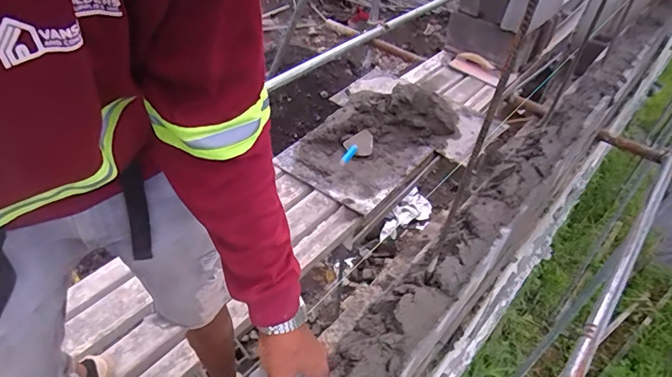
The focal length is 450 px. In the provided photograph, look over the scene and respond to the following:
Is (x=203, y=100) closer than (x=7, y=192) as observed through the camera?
No

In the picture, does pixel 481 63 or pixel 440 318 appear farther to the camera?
pixel 481 63

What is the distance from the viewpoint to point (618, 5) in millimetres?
1801

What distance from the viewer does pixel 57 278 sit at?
600 mm

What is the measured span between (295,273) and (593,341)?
1.120 meters

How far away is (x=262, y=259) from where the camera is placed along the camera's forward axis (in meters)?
0.487

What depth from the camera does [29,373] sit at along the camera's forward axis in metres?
0.605

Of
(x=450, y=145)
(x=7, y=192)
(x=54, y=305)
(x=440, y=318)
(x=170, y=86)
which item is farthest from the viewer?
(x=450, y=145)

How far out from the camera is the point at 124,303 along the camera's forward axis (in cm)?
131.8

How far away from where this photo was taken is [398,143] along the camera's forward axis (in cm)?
179.7

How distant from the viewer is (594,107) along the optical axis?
56.91 inches

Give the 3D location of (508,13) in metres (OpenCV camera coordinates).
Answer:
(0.818, -0.834, 2.114)

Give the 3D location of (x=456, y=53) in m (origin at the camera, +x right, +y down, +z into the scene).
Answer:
(0.611, -0.682, 2.253)

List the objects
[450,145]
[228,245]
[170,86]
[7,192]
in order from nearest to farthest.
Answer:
1. [7,192]
2. [170,86]
3. [228,245]
4. [450,145]

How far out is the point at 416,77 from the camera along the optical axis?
2.252m

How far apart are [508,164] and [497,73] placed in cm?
119.7

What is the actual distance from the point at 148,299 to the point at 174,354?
0.219 m

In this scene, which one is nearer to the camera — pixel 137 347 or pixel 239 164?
pixel 239 164

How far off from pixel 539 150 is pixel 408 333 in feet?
2.220

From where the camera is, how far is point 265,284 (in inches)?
19.35

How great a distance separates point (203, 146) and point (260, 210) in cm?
9.5

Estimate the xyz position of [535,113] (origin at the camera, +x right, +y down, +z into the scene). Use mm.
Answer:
(945, -357, 2113)

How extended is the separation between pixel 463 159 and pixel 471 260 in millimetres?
881
